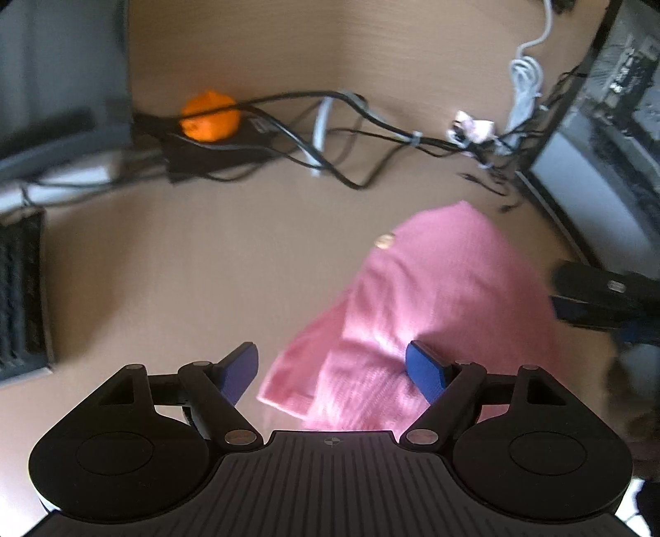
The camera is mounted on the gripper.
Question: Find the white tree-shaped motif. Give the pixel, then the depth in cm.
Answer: no white tree-shaped motif in view

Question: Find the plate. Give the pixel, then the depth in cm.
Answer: not visible

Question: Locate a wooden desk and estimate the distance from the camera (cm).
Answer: <206, 256>, 23.5cm

